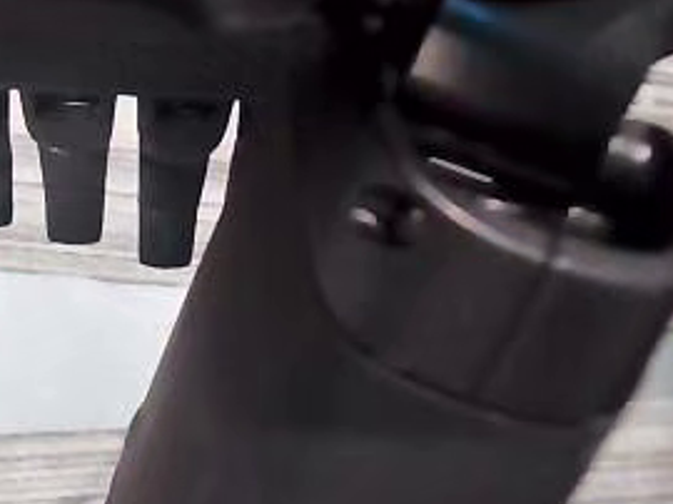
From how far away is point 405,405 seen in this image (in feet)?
0.26

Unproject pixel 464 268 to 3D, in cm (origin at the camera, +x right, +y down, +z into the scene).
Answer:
(1.1, 0.1, 6.7)

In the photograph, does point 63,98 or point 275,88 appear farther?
point 63,98

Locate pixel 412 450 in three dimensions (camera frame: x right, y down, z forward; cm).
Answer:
(0.8, 2.1, 8.3)

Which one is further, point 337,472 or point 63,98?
point 63,98

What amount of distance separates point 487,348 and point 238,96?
0.118ft

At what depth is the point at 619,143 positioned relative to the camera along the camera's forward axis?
0.07 metres

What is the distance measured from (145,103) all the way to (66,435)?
1.717 feet

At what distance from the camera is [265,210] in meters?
0.08

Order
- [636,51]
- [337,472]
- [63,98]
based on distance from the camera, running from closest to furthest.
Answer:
[636,51], [337,472], [63,98]

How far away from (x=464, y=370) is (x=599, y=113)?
2.5cm

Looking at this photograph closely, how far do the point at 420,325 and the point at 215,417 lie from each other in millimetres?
34

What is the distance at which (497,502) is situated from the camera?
0.09 m

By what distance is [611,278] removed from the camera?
6.6cm

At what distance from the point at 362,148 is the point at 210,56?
17 mm

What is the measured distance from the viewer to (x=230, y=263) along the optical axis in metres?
0.09

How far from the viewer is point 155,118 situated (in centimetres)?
12.2

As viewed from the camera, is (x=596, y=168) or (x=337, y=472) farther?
(x=337, y=472)

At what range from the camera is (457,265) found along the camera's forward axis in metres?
0.07

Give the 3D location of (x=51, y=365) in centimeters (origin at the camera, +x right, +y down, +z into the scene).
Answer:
(-23.4, 9.3, 58.3)

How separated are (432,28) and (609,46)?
1.3cm

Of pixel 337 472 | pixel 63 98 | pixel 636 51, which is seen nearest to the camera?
pixel 636 51

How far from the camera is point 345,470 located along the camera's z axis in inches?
3.38
